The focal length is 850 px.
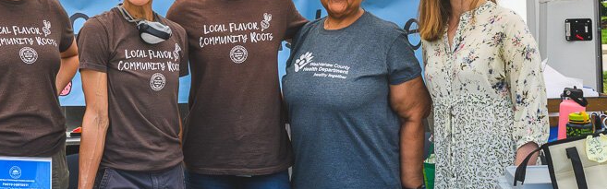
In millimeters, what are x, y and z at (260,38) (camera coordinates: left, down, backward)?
(143, -183, -2752)

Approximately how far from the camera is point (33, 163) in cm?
212

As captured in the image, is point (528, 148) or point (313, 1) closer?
point (528, 148)

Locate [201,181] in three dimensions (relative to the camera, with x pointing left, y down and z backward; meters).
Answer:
(0.34, 0.29, -2.80)

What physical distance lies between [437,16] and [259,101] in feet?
2.05

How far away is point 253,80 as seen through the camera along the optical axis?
2732 millimetres

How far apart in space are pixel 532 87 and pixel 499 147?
209 mm

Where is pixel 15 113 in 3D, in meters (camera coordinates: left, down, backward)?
(0.86, 0.06, -2.47)

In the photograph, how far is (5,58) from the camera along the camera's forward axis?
2453 millimetres

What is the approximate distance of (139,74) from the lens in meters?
2.51

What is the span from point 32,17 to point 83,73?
268 millimetres

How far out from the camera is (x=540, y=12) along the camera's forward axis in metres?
4.24

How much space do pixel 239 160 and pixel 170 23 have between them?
1.62 feet

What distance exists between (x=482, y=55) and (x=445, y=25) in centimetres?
21

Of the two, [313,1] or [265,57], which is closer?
[265,57]

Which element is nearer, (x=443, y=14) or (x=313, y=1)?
(x=443, y=14)

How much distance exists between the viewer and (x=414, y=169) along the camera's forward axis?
282cm

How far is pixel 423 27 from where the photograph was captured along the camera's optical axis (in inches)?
110

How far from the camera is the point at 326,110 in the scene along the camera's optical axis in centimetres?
265

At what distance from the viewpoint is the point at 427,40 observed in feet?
9.14

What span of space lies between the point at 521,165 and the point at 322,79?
0.67 metres
